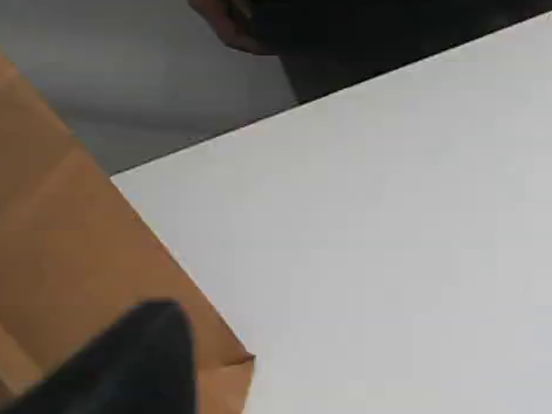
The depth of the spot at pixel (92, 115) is 125.5cm.
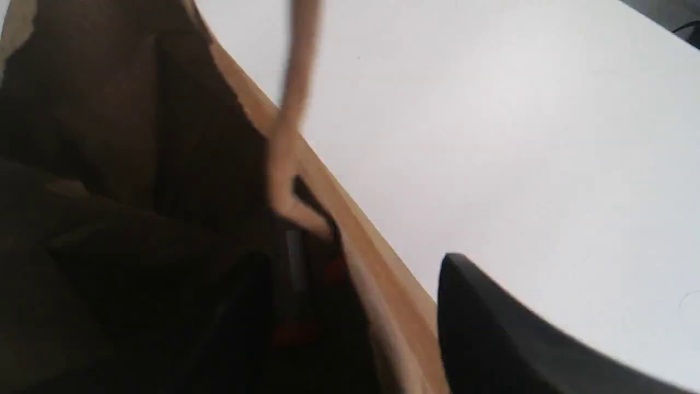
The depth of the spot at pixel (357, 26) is 42.1cm.
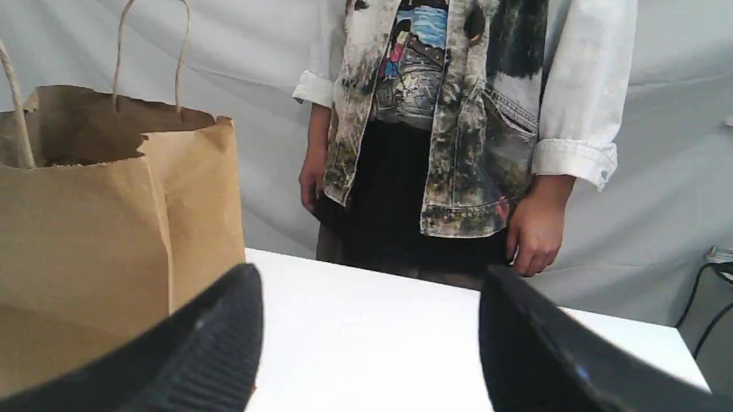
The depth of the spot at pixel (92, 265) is 33.4cm.
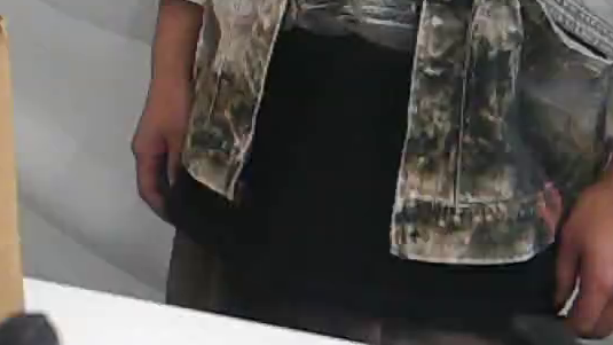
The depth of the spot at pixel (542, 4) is 67.3cm.
